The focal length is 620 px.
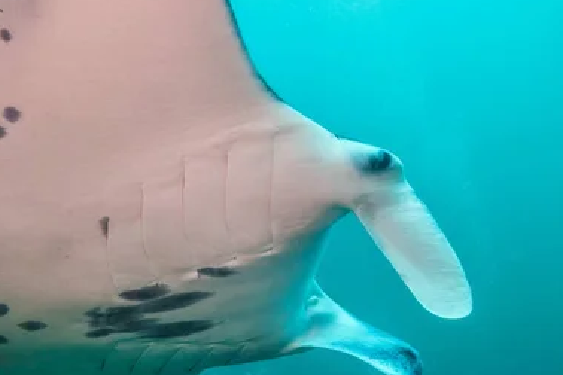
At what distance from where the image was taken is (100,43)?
4.69ft

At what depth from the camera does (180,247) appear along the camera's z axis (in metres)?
1.62

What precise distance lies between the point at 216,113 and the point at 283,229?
0.36m

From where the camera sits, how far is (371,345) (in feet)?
6.94

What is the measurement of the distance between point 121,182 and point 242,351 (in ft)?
2.68

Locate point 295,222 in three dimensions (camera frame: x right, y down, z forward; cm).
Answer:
(4, 9, 164)

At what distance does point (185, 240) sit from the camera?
5.29 feet

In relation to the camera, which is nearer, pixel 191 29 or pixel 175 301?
pixel 191 29

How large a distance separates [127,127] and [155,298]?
0.50 m

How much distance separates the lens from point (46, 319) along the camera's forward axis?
1.74 m

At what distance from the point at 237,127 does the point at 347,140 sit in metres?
0.32

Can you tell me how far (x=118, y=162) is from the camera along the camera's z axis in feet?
5.10

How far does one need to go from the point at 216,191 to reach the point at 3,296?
686 mm

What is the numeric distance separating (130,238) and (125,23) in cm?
55

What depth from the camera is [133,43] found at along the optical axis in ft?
4.70

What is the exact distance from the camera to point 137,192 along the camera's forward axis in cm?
158

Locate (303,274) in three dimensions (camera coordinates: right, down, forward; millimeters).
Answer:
(63, 259, 1833)

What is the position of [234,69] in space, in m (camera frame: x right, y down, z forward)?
(-0.11, -0.28, 1.45)

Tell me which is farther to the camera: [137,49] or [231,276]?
[231,276]

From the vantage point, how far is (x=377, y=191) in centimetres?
165

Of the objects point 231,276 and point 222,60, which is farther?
point 231,276
